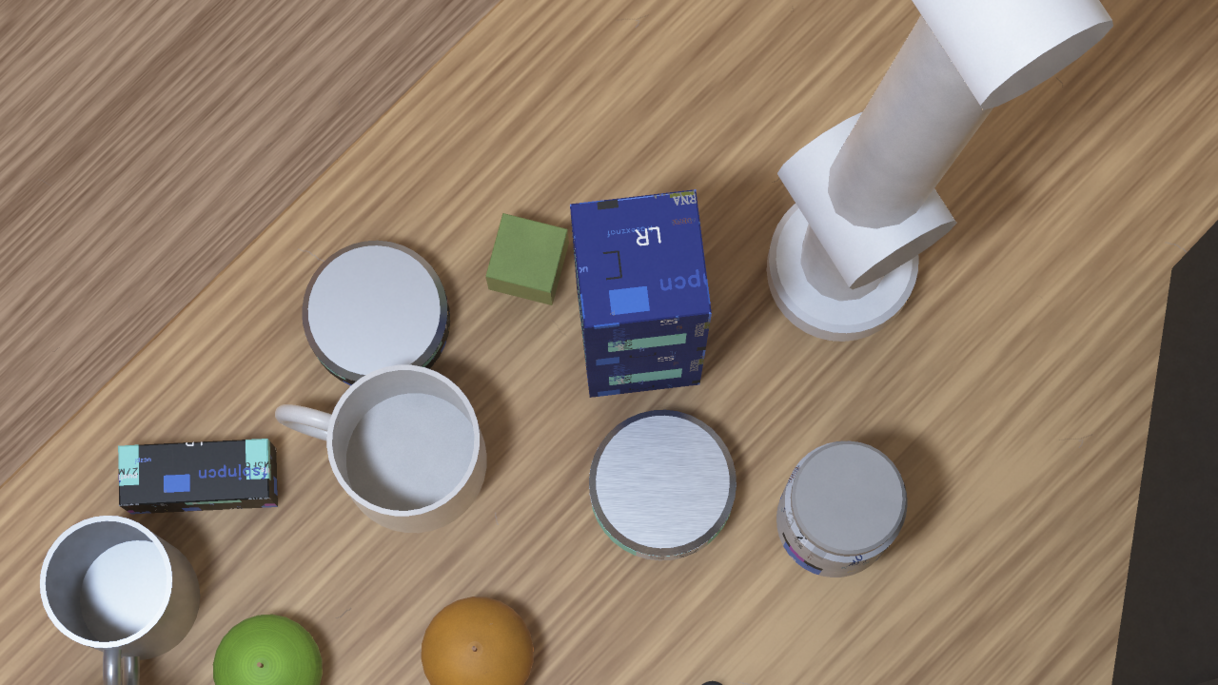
The depth of the can located at [662, 484] is 1.61 m.
The depth of the mug located at [401, 446] is 1.65 m.
From where the picture was taken, the jar located at [841, 509] is about 1.53 m away.
The distance of the jar located at [841, 509] from the mug located at [401, 446] is about 0.28 m.
In this image, the depth of the block located at [527, 259] is roughly 1.63 m.
Of pixel [255, 6] and pixel [481, 476], the one sitting further away is pixel [255, 6].
The distance separating the block located at [527, 259] and pixel [481, 476] is roughly 0.13 m.
